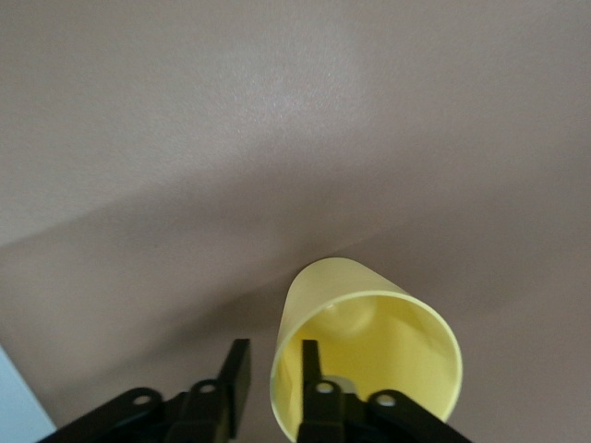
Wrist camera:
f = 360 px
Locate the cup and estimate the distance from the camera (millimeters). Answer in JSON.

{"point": [370, 341], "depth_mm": 202}

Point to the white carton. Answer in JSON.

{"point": null}

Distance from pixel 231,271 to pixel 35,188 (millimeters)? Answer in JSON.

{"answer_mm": 109}

